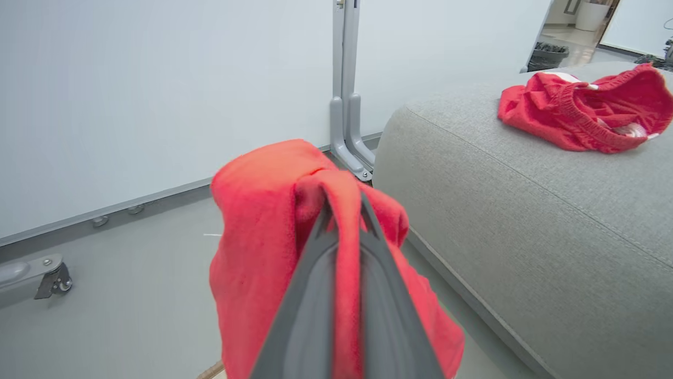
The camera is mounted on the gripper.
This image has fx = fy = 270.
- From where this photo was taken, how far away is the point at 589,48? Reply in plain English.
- Close to 2892 millimeters.
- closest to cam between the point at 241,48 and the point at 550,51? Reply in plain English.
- Should be the point at 241,48.
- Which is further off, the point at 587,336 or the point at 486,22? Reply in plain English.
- The point at 486,22, by depth.
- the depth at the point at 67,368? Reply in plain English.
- Approximately 447 millimeters.
